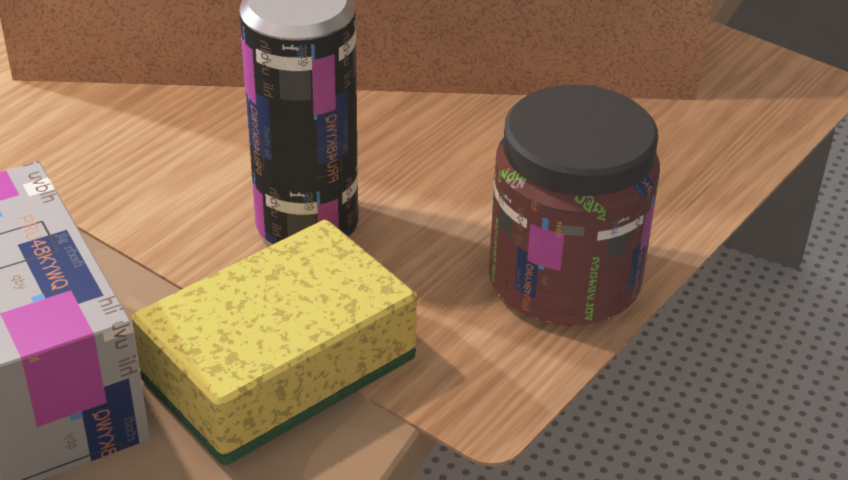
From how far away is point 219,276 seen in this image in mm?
648

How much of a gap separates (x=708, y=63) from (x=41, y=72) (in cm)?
39.7

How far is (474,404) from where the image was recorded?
2.118 ft

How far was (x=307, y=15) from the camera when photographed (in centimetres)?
64.4

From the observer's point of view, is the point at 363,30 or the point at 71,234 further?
the point at 363,30

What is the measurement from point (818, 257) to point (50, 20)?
3.901ft

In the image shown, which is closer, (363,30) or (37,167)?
(37,167)

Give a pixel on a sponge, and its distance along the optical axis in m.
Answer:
(275, 339), 0.617 m

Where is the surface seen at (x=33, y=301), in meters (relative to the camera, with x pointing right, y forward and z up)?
(-0.161, 0.590, -0.025)

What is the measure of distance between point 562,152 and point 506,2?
0.616ft

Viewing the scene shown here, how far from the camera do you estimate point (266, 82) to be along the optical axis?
0.656m

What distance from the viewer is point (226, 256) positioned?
0.720 m

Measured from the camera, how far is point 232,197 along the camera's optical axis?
2.483ft

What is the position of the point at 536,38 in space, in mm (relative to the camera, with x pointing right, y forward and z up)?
(64, 810, 114)

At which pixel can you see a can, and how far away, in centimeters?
(301, 113), 66.2 centimeters

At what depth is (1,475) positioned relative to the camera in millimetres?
596

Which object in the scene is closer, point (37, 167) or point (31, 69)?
point (37, 167)

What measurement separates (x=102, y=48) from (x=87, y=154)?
7.4 cm

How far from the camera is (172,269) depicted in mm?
712
